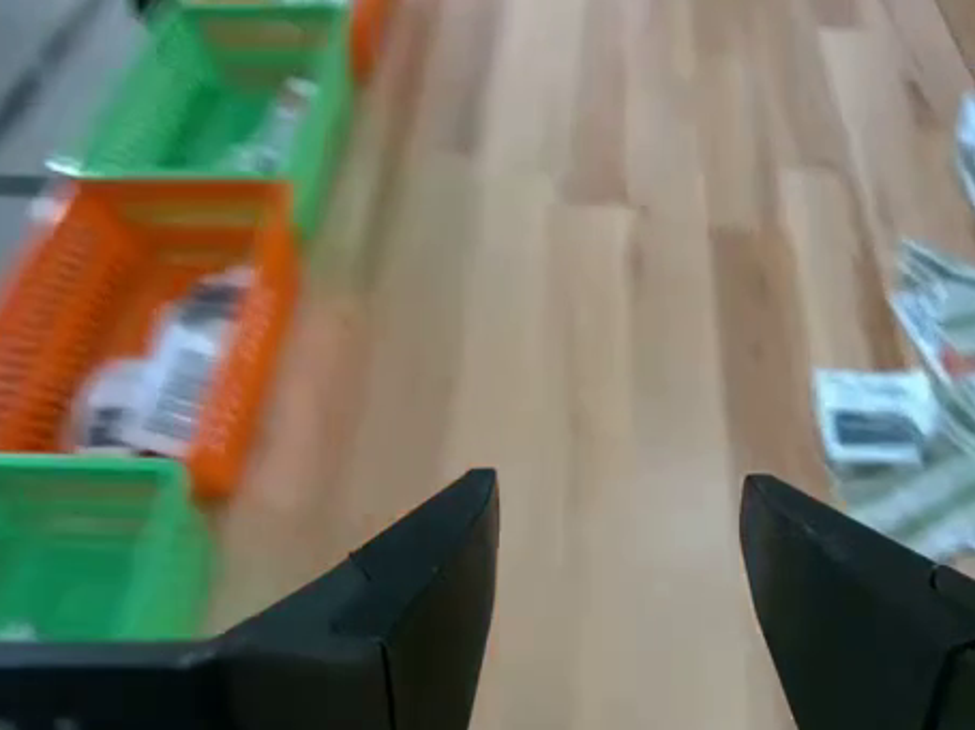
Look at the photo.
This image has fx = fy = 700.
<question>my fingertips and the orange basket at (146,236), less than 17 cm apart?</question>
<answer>No.</answer>
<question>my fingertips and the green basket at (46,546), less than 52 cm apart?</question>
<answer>Yes.</answer>
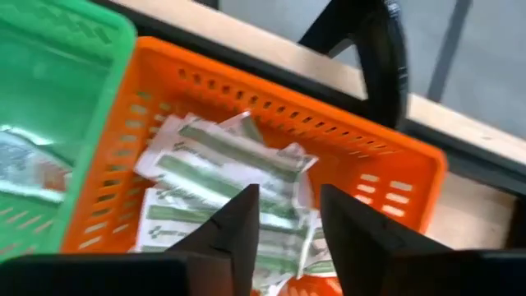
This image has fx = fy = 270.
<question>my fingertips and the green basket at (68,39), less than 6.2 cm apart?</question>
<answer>No.</answer>
